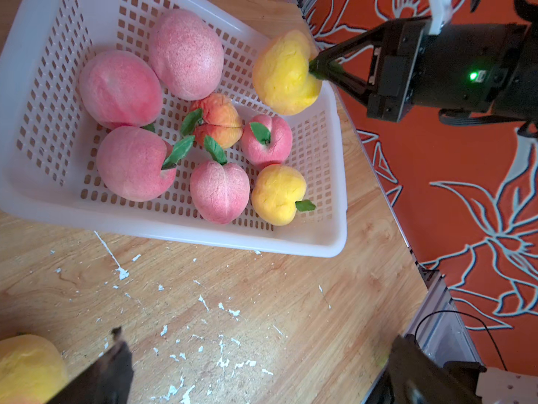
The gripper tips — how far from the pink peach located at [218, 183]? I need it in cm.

Around 20.4 cm to the pink peach located at [218, 183].

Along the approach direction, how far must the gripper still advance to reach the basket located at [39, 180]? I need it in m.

About 0.138 m along the axis.

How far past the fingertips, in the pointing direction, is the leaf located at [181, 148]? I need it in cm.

20.6 cm along the approach axis.

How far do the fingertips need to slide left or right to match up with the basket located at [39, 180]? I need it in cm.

Something like 18.2 cm left.

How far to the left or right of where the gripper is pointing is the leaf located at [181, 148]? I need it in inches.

Should be 3.0 in left.

